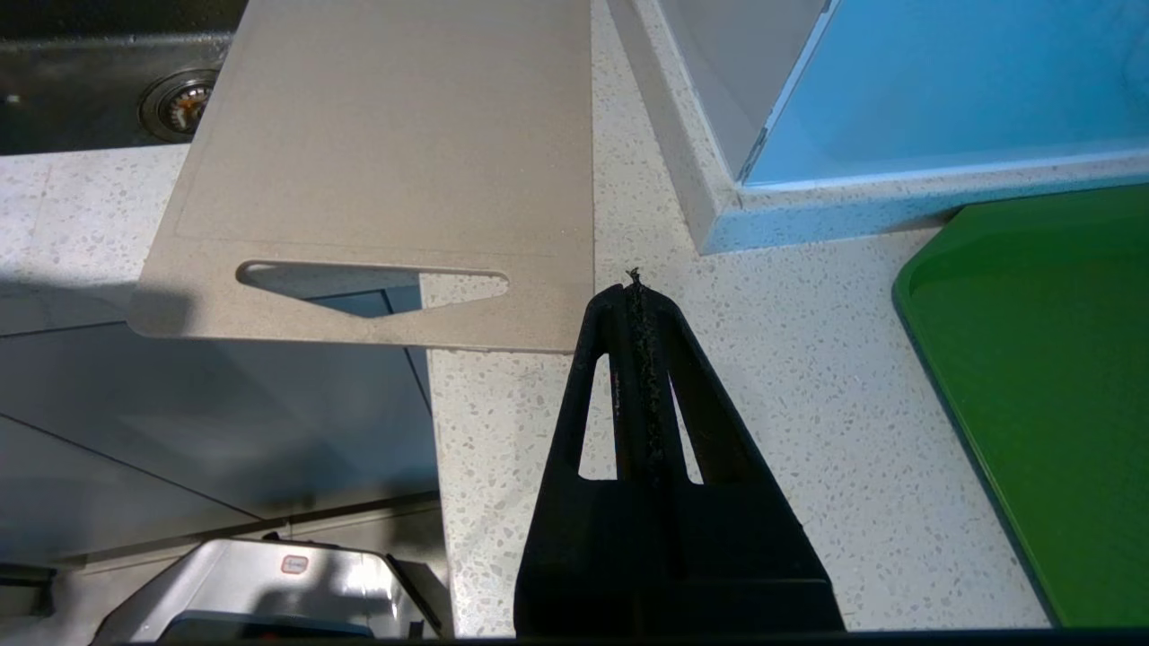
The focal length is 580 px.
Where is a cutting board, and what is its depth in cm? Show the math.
Location: (389, 153)
Edge pixels: (179, 175), (592, 175)
Apparent size = 592 - 179 = 413 px
True size ≈ 25.6 cm
Distance from the camera = focal length * true size / apparent size = 580 * 25.6 / 413 = 36.0 cm
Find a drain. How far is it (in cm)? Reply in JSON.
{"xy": [173, 104], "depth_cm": 67.3}
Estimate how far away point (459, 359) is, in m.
0.320
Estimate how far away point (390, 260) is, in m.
0.342
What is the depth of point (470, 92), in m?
0.408
